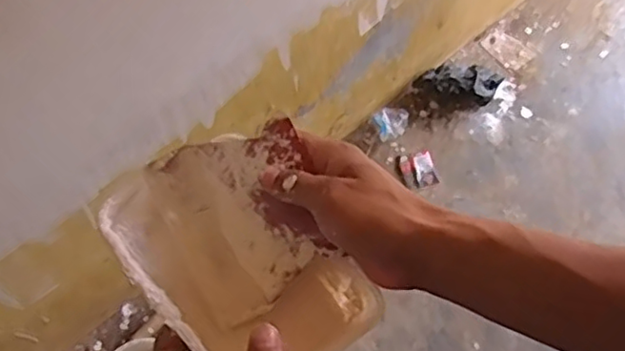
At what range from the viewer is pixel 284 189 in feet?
1.337

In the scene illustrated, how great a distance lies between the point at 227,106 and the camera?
3.557ft

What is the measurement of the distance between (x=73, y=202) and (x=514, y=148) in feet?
3.466

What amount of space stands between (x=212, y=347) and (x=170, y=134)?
59.4cm

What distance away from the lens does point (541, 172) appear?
153.8 cm

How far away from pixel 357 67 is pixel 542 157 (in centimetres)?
57.0

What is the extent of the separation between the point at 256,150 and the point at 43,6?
14.60 inches

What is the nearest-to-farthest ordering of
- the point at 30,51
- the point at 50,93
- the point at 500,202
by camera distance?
the point at 30,51, the point at 50,93, the point at 500,202

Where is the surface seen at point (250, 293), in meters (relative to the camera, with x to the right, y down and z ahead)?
(-0.043, 0.081, 0.433)

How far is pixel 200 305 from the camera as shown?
1.429ft

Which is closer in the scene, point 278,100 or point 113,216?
point 113,216

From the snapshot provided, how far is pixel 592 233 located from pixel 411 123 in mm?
507

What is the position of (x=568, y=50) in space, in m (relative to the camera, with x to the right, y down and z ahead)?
(0.683, -0.334, 1.685)

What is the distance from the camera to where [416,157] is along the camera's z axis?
151.5 cm

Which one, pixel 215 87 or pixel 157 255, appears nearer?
pixel 157 255

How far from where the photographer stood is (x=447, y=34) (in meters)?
1.503

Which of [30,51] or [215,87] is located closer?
[30,51]

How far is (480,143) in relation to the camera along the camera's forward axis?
5.112 feet

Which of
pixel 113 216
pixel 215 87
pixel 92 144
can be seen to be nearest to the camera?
pixel 113 216

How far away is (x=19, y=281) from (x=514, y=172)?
110.4 cm

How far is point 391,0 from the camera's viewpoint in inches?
45.94

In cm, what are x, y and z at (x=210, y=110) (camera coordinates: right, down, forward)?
(-16.5, -10.5, 101.5)

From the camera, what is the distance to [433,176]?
1.505 meters
